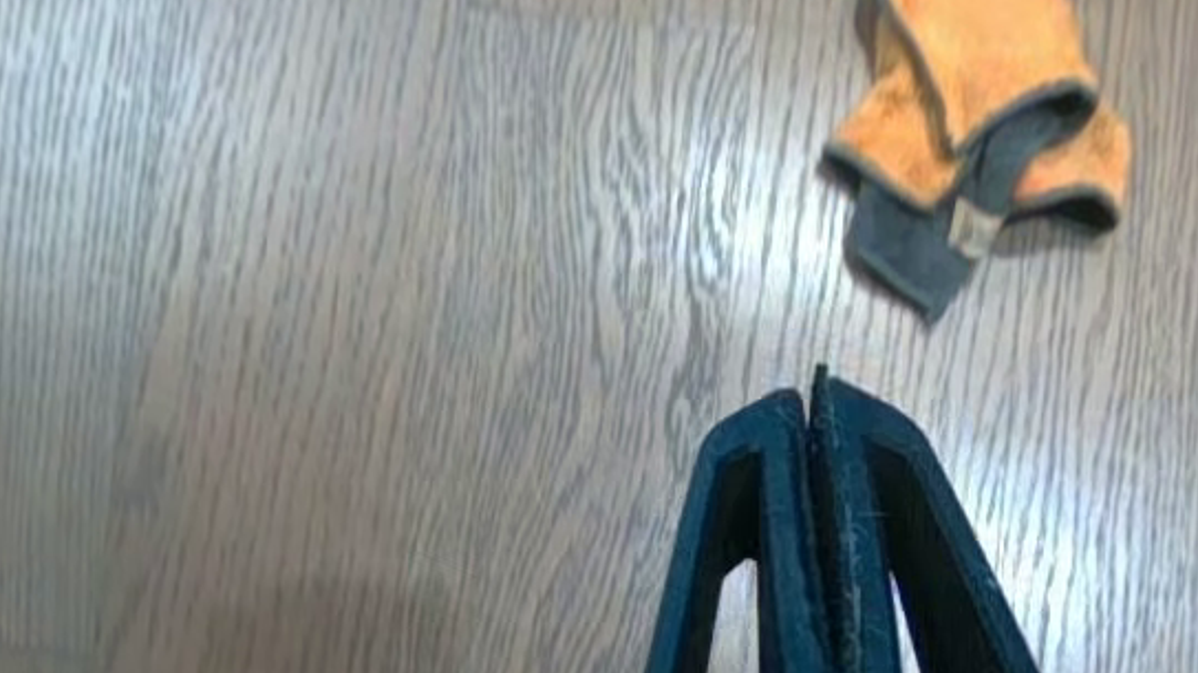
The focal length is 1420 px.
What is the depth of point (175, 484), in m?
0.60
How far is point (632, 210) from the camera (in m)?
0.61
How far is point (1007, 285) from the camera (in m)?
0.61
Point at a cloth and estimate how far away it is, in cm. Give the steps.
Pixel: (980, 142)
Edge pixels: (826, 150), (1074, 21)
Size in the image = √((1074 − 826)² + (150 − 21)²) = 280 px
True size ≈ 11.4 cm
Depth = focal length × true size / size in the image = 1420 × 11.4 / 280 = 57.8 cm
